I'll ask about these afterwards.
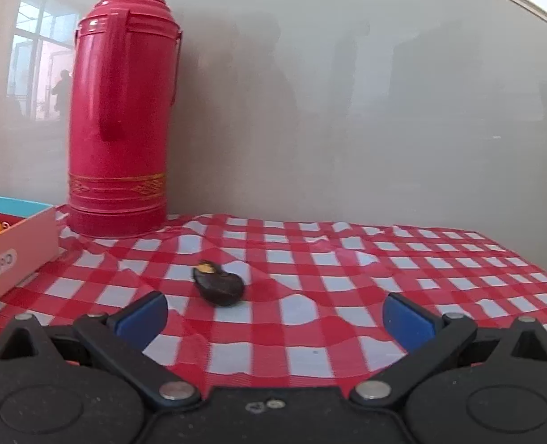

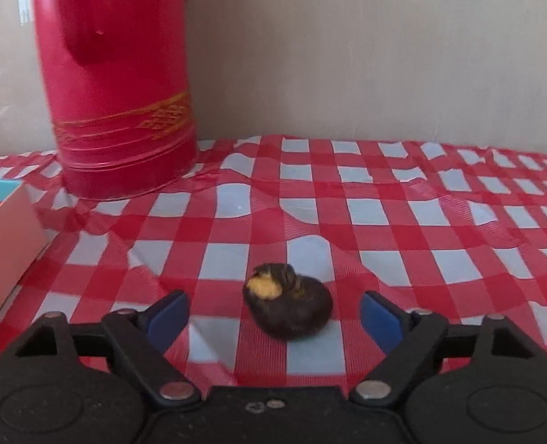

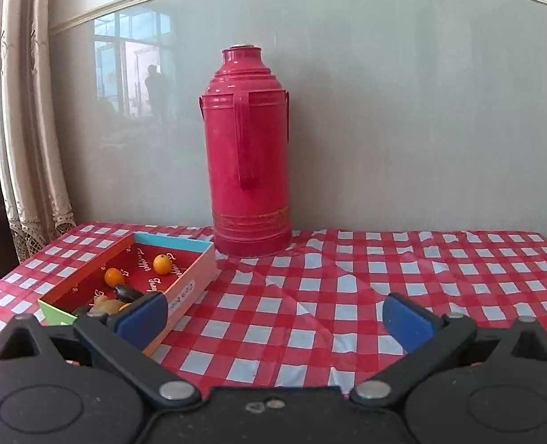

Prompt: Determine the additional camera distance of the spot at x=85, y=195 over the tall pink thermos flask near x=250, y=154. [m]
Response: ~0.294 m.

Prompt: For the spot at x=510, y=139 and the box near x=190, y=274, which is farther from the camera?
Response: The spot at x=510, y=139.

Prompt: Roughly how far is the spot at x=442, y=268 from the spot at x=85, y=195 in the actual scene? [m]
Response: ~0.864 m.

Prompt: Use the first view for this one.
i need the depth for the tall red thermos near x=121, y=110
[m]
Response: ~0.347 m.

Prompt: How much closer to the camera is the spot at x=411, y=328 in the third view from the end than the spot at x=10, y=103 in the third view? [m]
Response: 0.484 m.

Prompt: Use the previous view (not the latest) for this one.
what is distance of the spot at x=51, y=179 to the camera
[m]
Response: ~0.302 m.

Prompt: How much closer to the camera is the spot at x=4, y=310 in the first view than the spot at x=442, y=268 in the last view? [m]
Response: 0.288 m.

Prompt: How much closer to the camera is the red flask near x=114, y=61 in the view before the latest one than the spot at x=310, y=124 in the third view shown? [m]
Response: 0.422 m.

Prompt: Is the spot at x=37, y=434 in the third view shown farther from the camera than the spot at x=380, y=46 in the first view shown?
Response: No.

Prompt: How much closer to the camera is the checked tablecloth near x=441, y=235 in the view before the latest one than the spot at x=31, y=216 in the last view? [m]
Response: 0.457 m.

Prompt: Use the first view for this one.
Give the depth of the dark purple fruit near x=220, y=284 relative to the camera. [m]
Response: ~0.274 m.

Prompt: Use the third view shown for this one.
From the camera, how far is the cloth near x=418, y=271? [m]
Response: ~0.507 m.

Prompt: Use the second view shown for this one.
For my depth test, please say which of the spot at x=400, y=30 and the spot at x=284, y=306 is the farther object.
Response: The spot at x=400, y=30.

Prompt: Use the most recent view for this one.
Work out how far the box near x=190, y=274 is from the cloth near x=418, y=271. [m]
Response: ~0.357 m.

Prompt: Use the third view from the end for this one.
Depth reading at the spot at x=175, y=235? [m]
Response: ~0.411 m.

